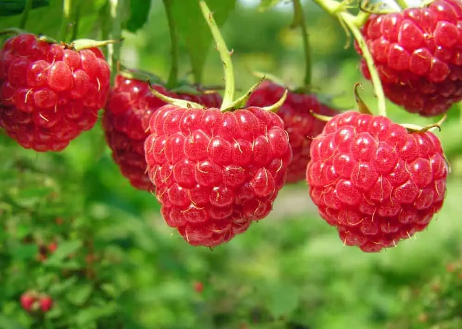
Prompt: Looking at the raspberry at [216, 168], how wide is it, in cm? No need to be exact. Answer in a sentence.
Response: The raspberry at [216, 168] is approximately 2 cm in width.

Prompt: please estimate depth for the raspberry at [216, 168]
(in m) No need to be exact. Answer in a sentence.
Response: The z-distance from the camera to the raspberry at [216, 168] is 0.14 m.

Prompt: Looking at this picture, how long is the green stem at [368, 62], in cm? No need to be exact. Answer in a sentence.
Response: The real-world length of the green stem at [368, 62] comes to approximately 2 cm.

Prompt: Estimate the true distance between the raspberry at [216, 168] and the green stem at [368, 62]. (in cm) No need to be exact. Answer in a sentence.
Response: From the raspberry at [216, 168] to the green stem at [368, 62] it is 3 cm.

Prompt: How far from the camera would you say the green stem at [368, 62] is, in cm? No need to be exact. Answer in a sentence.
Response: Seen from the camera, the green stem at [368, 62] lies at a depth of 15 cm.

